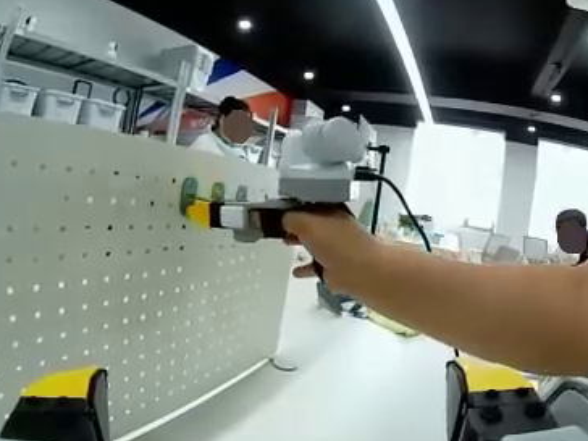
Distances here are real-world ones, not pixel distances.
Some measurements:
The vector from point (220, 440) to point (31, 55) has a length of 2.5 metres.
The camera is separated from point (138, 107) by 2.8 metres.
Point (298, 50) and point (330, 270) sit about 4.4 metres from each other.
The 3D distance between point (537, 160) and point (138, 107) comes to 5.9 metres.
